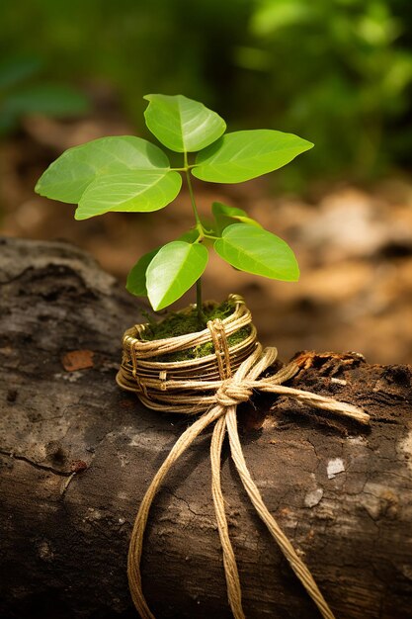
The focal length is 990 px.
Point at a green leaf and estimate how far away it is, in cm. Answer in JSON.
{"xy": [98, 164], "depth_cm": 45.8}
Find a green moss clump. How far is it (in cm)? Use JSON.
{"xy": [192, 326], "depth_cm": 47.9}
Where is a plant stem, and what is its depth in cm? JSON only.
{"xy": [201, 235], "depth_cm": 44.7}
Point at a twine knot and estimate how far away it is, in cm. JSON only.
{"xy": [233, 393], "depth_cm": 44.4}
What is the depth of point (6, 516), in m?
0.45
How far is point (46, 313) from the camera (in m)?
0.56
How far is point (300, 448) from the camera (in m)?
0.44
